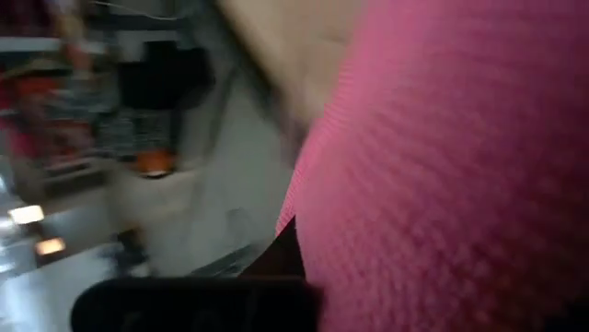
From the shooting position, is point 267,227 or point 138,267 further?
point 138,267

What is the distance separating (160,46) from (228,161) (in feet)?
3.267

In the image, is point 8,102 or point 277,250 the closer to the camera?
point 277,250

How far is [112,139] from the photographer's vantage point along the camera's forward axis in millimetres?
2862

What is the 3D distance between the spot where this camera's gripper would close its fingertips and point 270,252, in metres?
0.045

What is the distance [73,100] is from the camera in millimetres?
2318

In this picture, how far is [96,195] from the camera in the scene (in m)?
5.021

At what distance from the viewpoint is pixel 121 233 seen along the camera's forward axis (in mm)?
5116

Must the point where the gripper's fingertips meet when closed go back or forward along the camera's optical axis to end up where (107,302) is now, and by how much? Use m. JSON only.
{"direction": "back", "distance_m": 0.076}

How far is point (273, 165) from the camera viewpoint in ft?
6.406

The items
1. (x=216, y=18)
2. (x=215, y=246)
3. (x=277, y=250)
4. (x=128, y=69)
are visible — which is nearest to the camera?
(x=277, y=250)

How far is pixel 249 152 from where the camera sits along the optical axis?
214.9cm

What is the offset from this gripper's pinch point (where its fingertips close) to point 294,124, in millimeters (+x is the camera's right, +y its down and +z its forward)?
(-13, -59, 157)

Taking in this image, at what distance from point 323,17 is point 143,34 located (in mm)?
2877

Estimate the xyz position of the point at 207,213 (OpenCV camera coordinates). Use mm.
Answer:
(-971, 486, 3240)

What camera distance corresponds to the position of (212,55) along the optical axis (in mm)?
2208

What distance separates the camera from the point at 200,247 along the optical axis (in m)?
3.765

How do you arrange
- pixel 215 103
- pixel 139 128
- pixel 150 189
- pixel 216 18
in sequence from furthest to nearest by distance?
pixel 150 189
pixel 139 128
pixel 215 103
pixel 216 18

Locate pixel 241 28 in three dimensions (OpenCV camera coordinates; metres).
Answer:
(-0.055, -0.139, 0.294)

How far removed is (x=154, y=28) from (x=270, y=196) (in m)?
1.687

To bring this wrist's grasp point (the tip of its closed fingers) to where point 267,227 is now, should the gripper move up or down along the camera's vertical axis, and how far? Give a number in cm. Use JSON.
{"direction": "down", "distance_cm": 42.4}

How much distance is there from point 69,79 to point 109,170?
297.4cm

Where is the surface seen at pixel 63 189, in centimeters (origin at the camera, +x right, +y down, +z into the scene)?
(-377.8, 33.5, 476.2)

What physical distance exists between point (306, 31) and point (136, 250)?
5.777m

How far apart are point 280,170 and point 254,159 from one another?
30.2 centimetres

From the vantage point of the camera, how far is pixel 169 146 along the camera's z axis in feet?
10.833
